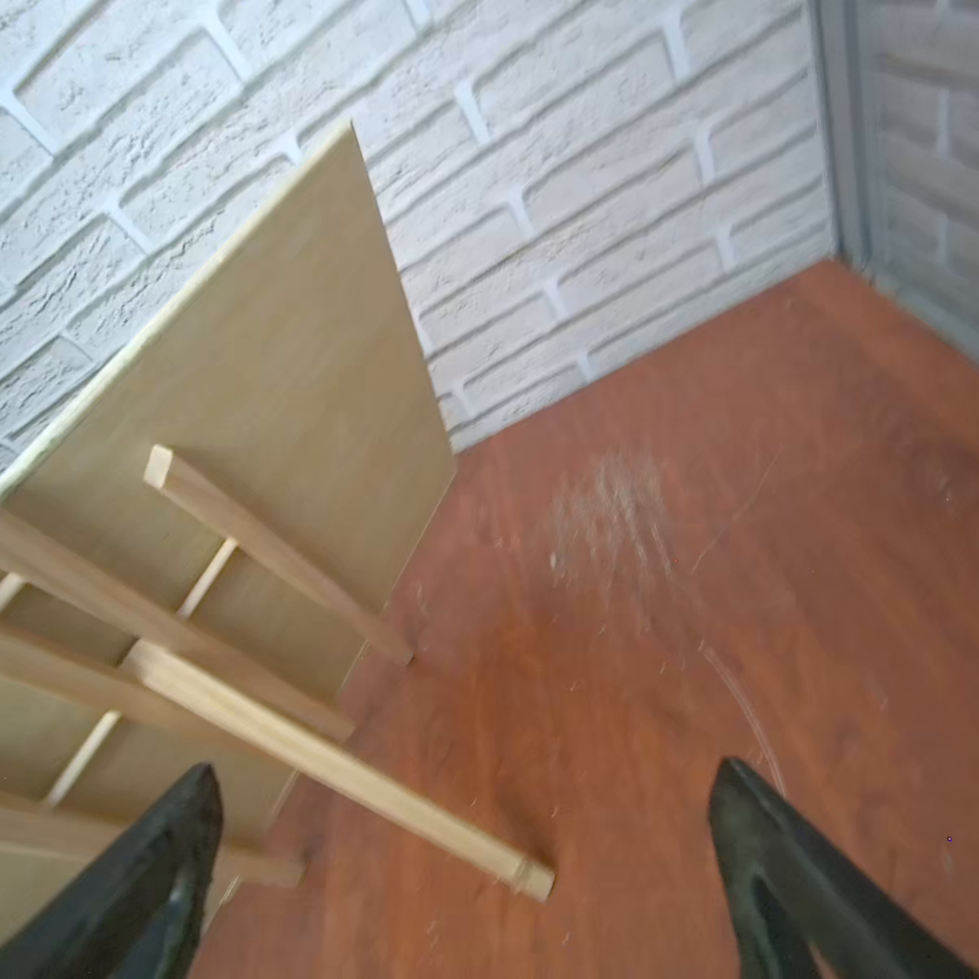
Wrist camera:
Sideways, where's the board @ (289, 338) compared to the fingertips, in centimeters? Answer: Measured left/right from the fingertips, the board @ (289, 338) sits 8.5 cm to the left.
